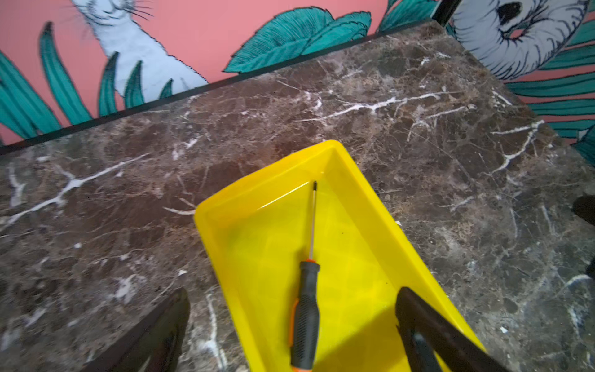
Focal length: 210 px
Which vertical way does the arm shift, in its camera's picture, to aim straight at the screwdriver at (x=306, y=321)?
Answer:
down
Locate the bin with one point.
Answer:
(x=267, y=174)
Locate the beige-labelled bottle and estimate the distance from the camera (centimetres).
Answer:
not visible
